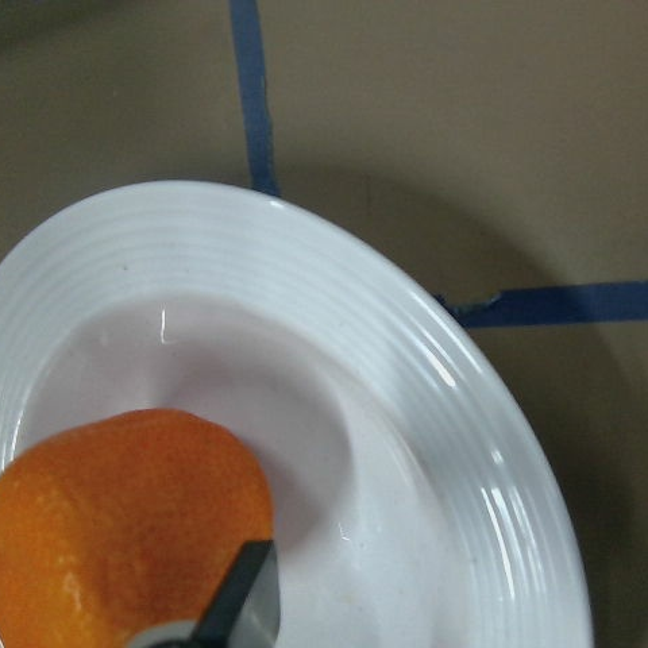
Q: With the wrist camera held in place, toward which side should the orange seen at [116, 523] be moved to centre it horizontally in the image?
A: Right.
Q: Is it more than 60 mm in a straight line from the gripper's fingertips to the white round plate seen at [216, 303]? (Y/N)
A: Y.
Q: Relative to where the orange seen at [116, 523] is in the frame, is the white round plate seen at [216, 303] up or down?
A: Up.
